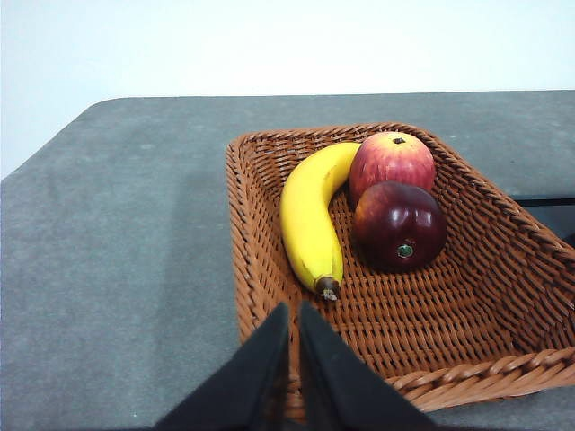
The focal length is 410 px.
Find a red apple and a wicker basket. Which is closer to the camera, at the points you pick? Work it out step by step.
Red apple: at (396, 156), depth ≈ 31.8 cm
Wicker basket: at (473, 327), depth ≈ 25.5 cm
Compare the depths: 25.5 < 31.8
Closer: wicker basket
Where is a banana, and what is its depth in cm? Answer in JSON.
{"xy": [312, 246], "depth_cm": 26.5}
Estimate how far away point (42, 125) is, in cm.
67.9
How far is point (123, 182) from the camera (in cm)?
42.9
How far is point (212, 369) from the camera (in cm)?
24.0
